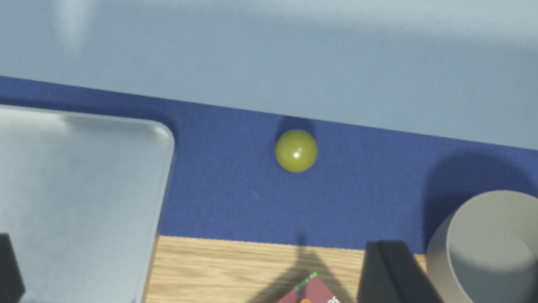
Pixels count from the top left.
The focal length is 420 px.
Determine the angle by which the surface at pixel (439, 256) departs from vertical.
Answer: 3°.
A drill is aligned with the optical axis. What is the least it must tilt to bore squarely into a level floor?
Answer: 25°.
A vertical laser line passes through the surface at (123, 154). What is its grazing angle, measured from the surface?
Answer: 90°.
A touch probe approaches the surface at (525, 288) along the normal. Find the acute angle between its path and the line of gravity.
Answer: 0°.
